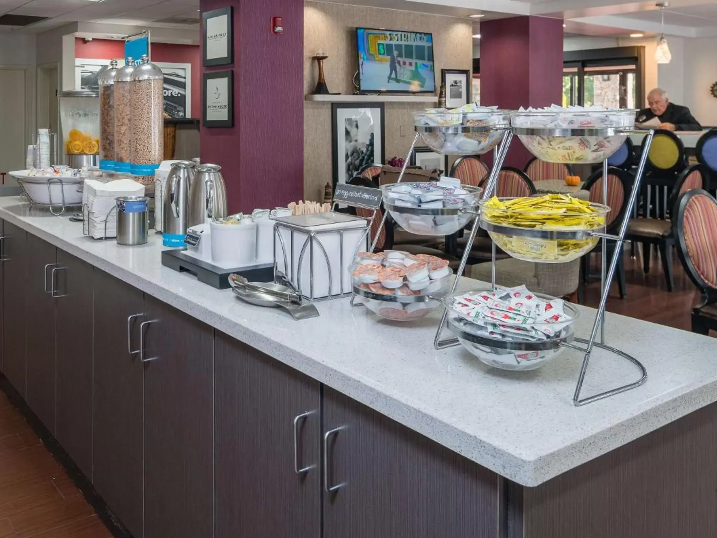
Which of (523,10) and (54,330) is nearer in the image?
(54,330)

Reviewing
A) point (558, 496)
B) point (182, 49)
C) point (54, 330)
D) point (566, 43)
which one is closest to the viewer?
point (558, 496)

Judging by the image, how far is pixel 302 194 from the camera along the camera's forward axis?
728 centimetres

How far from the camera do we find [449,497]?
1153 mm

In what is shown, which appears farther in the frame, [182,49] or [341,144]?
[182,49]

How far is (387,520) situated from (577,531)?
30cm

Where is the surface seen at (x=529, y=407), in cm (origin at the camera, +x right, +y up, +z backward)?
(26, -21, -120)

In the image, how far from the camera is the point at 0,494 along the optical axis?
2.69 m

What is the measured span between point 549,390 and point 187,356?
955mm

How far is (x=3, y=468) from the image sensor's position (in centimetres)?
289

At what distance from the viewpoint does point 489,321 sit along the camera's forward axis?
1.31 m

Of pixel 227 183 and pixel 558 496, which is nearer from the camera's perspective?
pixel 558 496

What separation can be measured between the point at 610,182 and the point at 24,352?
3993 mm

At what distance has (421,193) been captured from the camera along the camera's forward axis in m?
1.59

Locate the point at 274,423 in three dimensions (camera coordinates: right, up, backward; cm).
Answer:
(-17, -31, -154)

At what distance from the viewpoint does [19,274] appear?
10.5 feet

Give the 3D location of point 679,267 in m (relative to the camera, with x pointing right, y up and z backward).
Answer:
(2.86, 0.02, -6.98)

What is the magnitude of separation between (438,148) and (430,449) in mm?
741

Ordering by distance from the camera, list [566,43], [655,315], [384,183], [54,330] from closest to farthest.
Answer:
[54,330] → [655,315] → [384,183] → [566,43]

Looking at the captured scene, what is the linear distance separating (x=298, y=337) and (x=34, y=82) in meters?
11.8

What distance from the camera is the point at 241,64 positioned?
6.45 meters

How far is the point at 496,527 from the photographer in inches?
42.6

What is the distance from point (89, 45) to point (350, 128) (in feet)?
15.5
